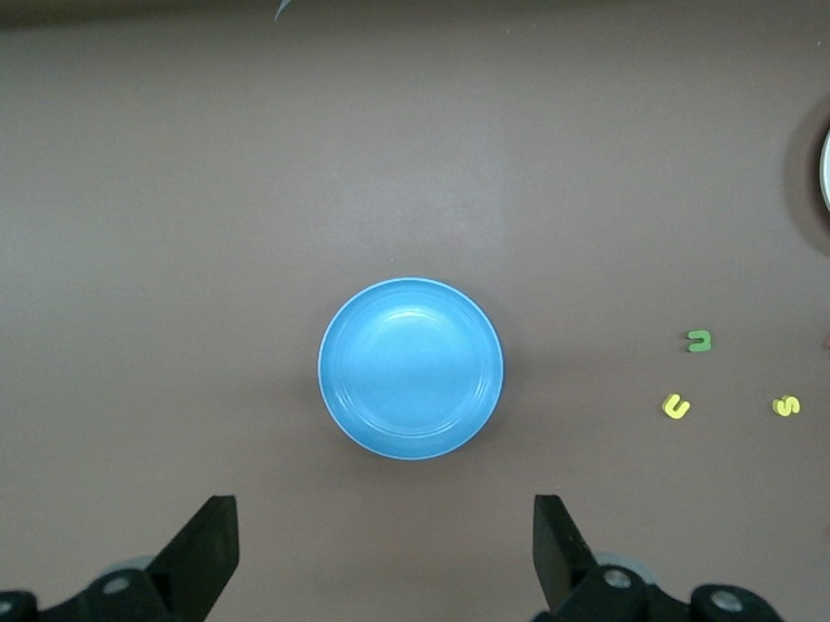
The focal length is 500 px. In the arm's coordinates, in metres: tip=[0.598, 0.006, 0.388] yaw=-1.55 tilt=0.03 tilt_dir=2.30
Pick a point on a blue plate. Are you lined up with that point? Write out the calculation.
Blue plate: at (410, 366)
Spot straight below the gripper: (418, 334)
Gap right in the picture ≈ -0.011 m
Gap up in the picture ≈ -0.035 m
Picture right, in the arm's axes = (cos(yaw), sin(yaw)) = (cos(-1.55), sin(-1.55)) = (0.021, -1.000)
Picture up, in the arm's axes = (-sin(yaw), cos(yaw)) = (1.000, 0.021)
Move = gap right × picture right + gap up × picture up = -0.011 × (0.021, -1.000) + (-0.035) × (1.000, 0.021) = (-0.035, 0.010) m
Goal = tip + move = (0.598, 0.006) + (-0.035, 0.010) = (0.563, 0.016) m
Length of the move = √((-0.035)² + 0.010²) = 0.036 m
Lined up (within 0.02 m)? 0.036 ≥ 0.02, so no
